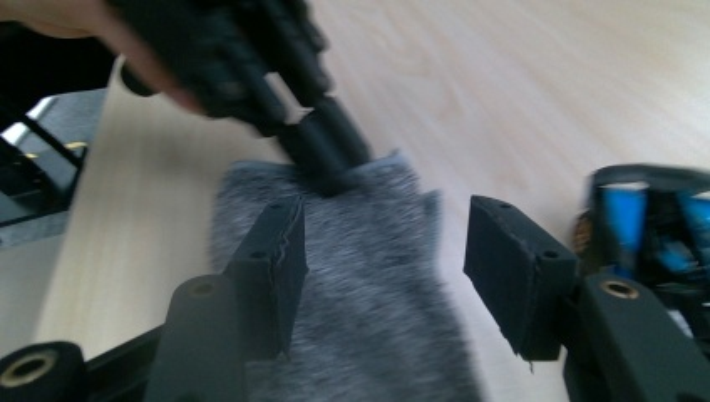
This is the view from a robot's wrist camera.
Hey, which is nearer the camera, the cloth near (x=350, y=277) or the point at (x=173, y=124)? the cloth near (x=350, y=277)
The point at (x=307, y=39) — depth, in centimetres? approximately 17.0 centimetres
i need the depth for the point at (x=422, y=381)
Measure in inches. approximately 5.3 inches
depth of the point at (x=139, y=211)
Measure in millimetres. approximately 218 millimetres
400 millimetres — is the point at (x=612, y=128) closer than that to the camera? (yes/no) yes
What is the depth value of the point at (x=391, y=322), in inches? approximately 6.1 inches
